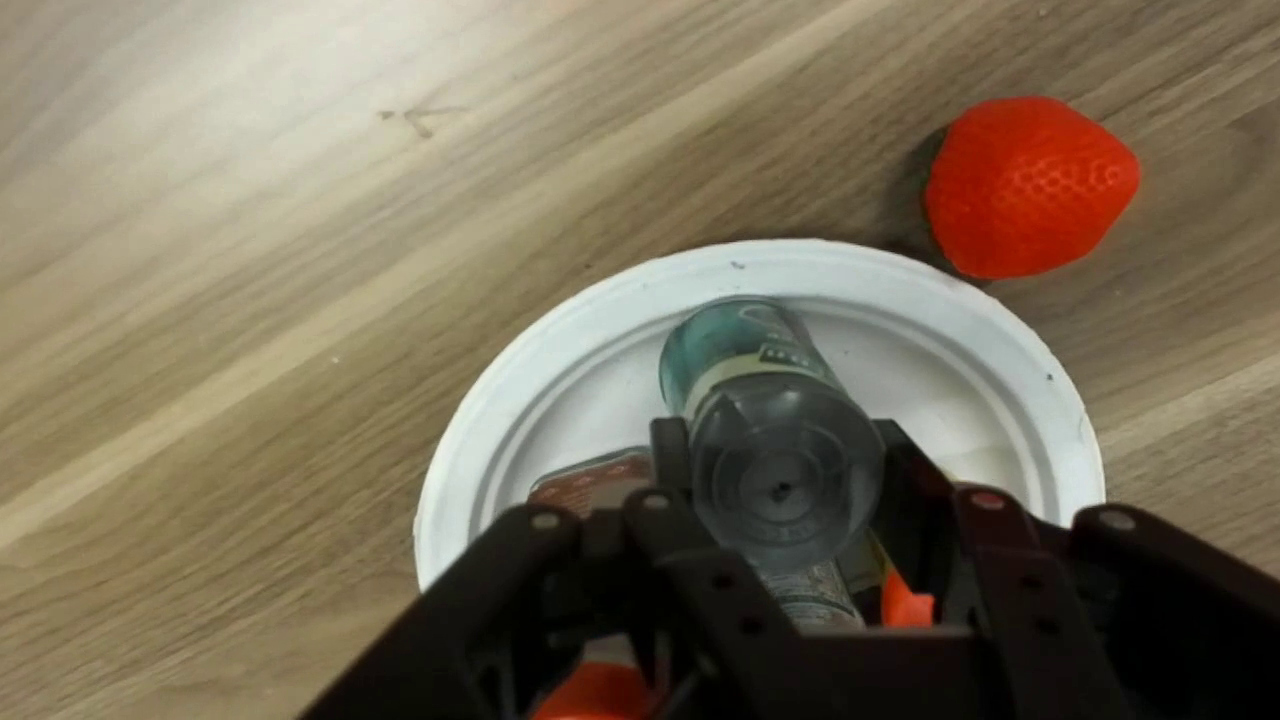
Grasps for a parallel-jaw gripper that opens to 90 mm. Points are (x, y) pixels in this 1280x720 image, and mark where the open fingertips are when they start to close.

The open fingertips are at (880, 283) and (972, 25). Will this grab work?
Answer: No

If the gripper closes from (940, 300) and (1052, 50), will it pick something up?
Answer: Yes

